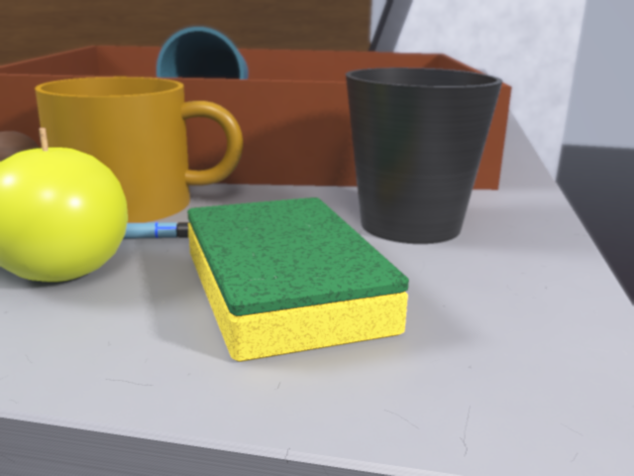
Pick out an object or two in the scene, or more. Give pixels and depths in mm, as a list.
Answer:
- cup [418, 148]: 324 mm
- sponge [292, 278]: 246 mm

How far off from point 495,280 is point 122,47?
51.7cm

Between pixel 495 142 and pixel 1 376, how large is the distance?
0.347 meters

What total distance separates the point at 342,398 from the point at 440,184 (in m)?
0.157

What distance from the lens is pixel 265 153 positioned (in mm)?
447

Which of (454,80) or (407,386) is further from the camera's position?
(454,80)

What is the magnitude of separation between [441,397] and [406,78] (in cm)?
23.0

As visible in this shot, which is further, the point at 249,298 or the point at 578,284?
the point at 578,284

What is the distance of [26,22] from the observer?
3321mm

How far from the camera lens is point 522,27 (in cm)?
157.4

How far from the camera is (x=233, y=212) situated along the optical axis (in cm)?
31.7

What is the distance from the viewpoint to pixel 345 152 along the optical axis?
446 mm

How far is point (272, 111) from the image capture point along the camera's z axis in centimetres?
43.6

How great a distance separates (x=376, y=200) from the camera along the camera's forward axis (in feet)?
1.149

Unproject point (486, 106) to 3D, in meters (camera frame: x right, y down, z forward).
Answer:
(0.090, -0.069, 0.325)

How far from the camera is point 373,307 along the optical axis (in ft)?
0.806

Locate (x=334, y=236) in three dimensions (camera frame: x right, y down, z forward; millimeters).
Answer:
(8, -1, 289)

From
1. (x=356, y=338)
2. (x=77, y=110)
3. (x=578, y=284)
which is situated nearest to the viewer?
(x=356, y=338)
